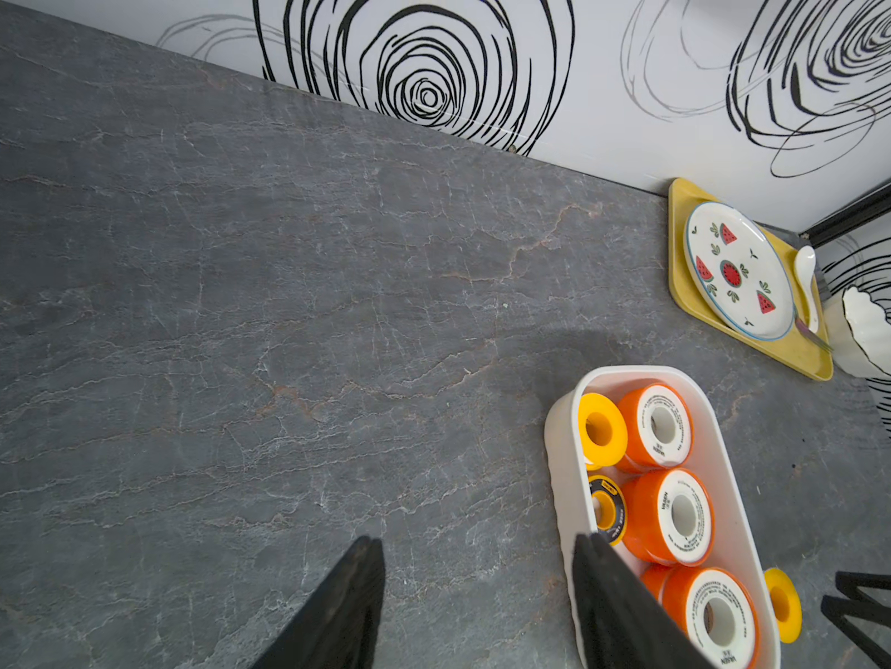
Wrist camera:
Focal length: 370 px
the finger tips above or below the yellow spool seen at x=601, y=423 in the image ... below
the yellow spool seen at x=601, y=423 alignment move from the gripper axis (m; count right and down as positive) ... [0.11, 0.12]
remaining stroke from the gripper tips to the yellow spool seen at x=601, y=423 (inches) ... 8
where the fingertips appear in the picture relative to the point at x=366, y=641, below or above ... above
